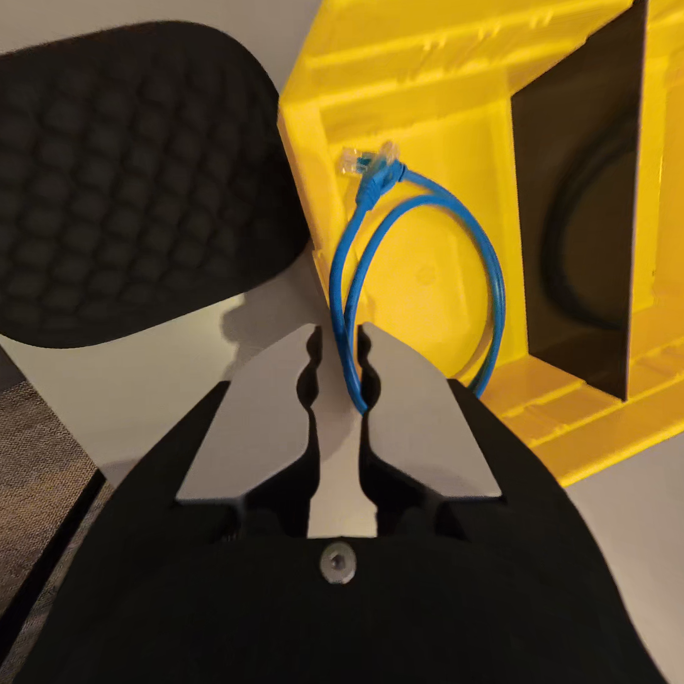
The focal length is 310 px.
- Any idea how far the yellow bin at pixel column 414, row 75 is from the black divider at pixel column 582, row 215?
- 12.2 centimeters.
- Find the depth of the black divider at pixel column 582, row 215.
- 17.9 centimeters.
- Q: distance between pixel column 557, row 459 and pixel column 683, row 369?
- 11.6 centimeters.
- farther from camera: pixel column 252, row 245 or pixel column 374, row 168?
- Pixel column 252, row 245.
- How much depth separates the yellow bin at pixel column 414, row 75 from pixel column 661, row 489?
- 26.9 centimeters.
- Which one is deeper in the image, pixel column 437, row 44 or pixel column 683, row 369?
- Pixel column 683, row 369.
